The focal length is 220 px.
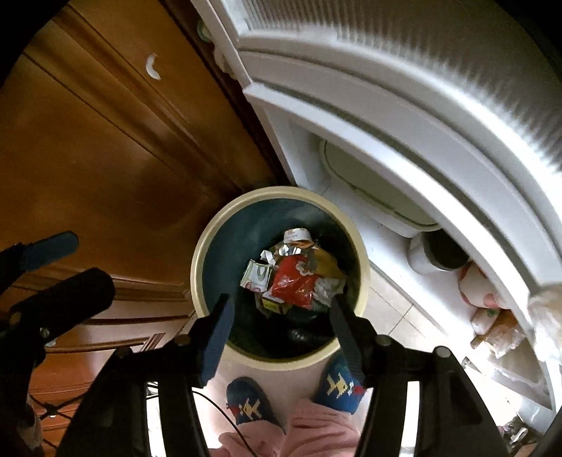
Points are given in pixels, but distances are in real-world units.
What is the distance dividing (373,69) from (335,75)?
0.023 meters

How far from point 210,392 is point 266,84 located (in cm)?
66.8

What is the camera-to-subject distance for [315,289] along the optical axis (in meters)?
0.367

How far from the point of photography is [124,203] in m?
0.185

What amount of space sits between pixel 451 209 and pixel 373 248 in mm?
292

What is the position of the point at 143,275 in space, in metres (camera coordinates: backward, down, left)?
(-0.275, 0.051, 0.209)

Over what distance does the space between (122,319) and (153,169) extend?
0.263m

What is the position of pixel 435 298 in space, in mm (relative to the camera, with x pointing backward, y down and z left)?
(-302, 102, -274)

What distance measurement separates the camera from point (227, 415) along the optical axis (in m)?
0.439

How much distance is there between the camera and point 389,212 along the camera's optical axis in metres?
0.212

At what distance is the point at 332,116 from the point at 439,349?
0.423 ft

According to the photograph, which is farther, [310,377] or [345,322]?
[310,377]

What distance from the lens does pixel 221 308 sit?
0.101m

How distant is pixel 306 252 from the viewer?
37.9 centimetres

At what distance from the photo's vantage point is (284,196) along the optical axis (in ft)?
0.936

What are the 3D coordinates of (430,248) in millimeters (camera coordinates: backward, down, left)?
(-246, 9, -206)

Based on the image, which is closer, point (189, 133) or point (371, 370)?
point (371, 370)

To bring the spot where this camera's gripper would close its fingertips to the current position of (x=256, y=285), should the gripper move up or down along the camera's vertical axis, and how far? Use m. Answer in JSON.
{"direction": "down", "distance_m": 0.051}

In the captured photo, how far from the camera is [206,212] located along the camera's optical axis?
11.84 inches

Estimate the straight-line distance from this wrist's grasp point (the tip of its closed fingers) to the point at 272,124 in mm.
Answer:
154

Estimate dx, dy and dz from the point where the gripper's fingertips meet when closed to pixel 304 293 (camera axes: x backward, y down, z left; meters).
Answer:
(-0.241, 0.054, -0.039)

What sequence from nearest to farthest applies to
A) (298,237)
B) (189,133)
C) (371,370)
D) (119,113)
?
(371,370)
(119,113)
(189,133)
(298,237)

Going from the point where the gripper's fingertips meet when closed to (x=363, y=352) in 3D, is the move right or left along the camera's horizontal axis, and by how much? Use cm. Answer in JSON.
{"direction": "right", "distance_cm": 3.0}

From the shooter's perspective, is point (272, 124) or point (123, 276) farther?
point (123, 276)

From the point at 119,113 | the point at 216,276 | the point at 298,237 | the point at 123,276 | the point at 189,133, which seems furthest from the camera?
the point at 298,237

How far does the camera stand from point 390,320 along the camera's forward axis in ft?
1.361

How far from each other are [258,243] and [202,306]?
0.571ft
